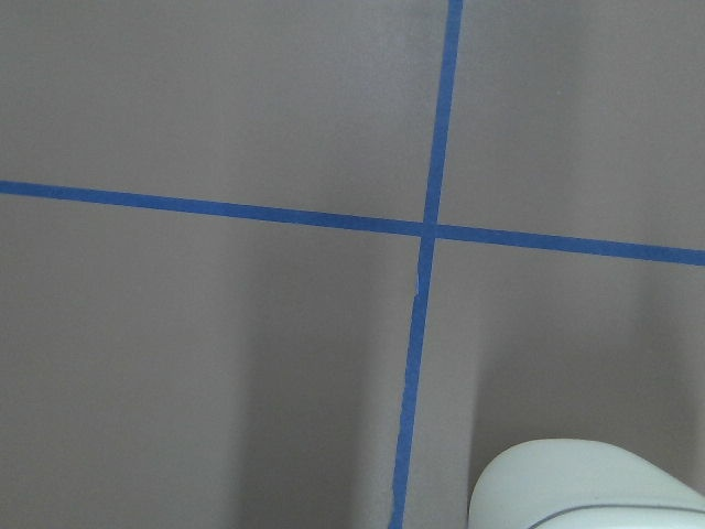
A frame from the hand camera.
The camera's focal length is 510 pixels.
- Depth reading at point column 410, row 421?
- It's about 35.4cm away.
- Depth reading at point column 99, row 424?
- The camera is 38.0cm from point column 99, row 424.
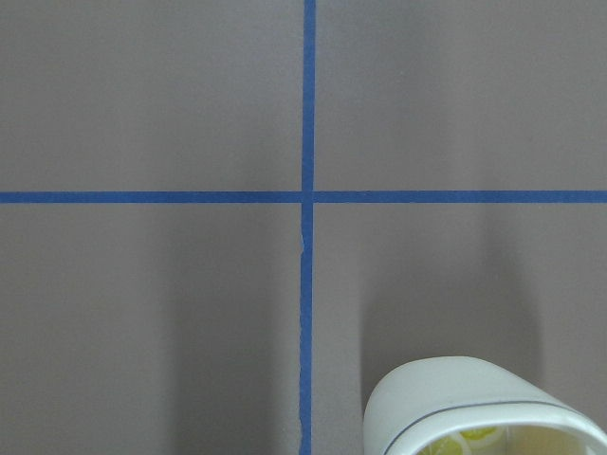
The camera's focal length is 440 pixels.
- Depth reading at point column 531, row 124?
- It's about 35.9cm away.
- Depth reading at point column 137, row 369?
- The camera is 36.8cm from point column 137, row 369.
